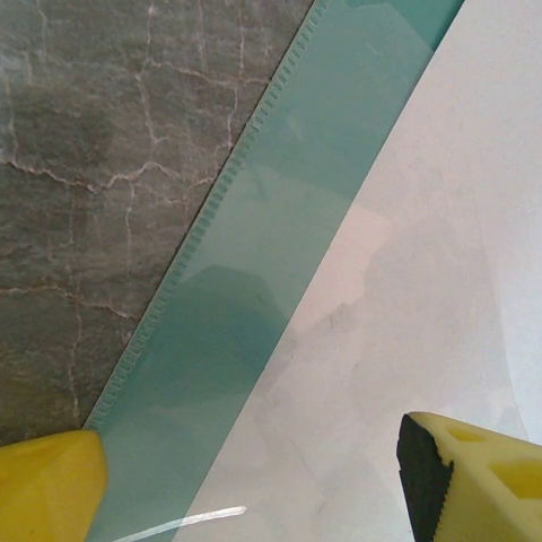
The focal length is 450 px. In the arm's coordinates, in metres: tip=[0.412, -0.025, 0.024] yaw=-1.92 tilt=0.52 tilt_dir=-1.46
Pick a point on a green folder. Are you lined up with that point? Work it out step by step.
Green folder: pixel (195, 356)
Where the gripper would land: (221, 409)
Gap right in the image ≈ -0.005 m
Gap up in the image ≈ 0.015 m
Image right, in the arm's axes = (cos(yaw), sin(yaw)) = (cos(-1.92), sin(-1.92)) = (-0.342, -0.940)
Image up, in the arm's axes = (-sin(yaw), cos(yaw)) = (0.940, -0.342)
Move = gap right · image right + gap up · image up = -0.005 · (-0.342, -0.940) + 0.015 · (0.940, -0.342) = (0.016, 0.000) m
Goal = tip + move = (0.412, -0.025) + (0.016, 0.000) = (0.428, -0.025) m
Distance to move = √(0.016² + 0.000²) = 0.016 m
Lined up (within 0.02 m)? 0.016 < 0.02, so yes
